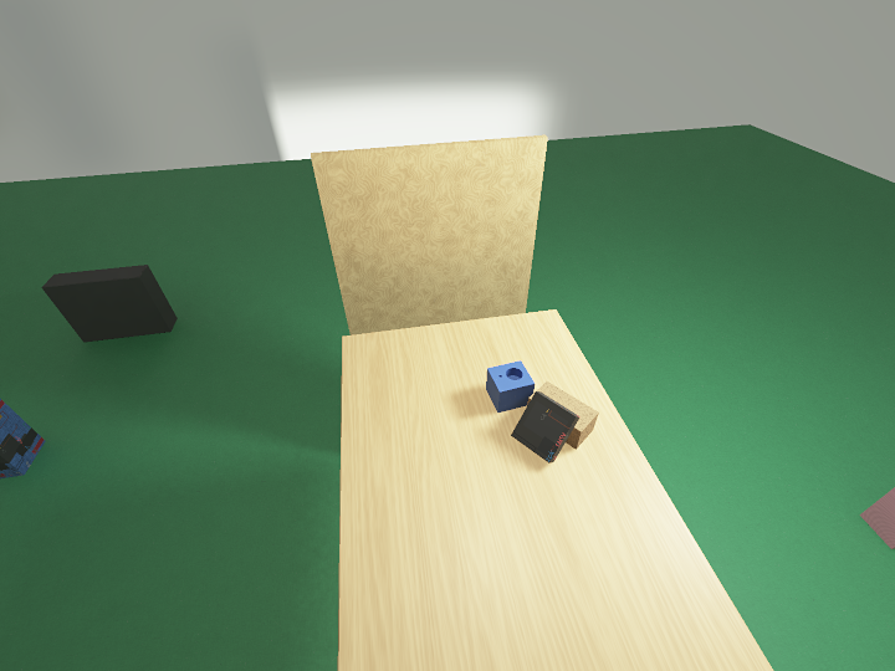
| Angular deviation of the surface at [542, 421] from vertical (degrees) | 43 |
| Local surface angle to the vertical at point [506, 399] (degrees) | 0 |
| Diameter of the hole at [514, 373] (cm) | 3.5 |
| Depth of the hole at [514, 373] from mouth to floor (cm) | 2.3 |
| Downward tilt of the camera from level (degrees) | 41 |
